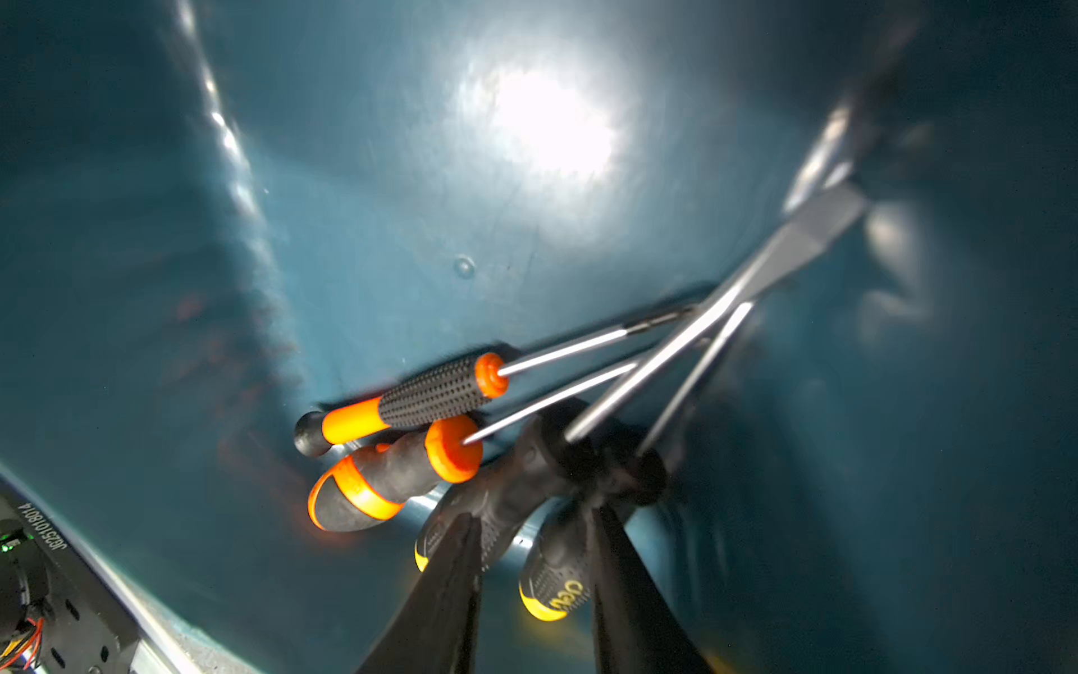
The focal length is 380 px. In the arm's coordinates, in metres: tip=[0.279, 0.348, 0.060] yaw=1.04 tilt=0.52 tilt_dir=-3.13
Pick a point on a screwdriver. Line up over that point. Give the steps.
Screwdriver: at (361, 492)
Where the gripper would land: (546, 515)
Error right in the picture ≈ -0.065 m
Error up in the picture ≈ -0.003 m
Picture right, in the arm's axes = (cos(yaw), sin(yaw)) = (cos(1.04), sin(1.04)) = (0.506, 0.862)
Picture up, in the arm's axes = (-sin(yaw), cos(yaw)) = (-0.862, 0.506)
Move = error right * picture right + error up * picture up = -0.065 * (0.506, 0.862) + (-0.003) * (-0.862, 0.506) = (-0.030, -0.058) m
New position = tip + move = (0.279, 0.348) + (-0.030, -0.058) = (0.249, 0.290) m
Distance to move = sqrt((-0.030)^2 + (-0.058)^2) = 0.065 m
Lined up before moving (within 0.02 m)? 0.065 >= 0.02, so no
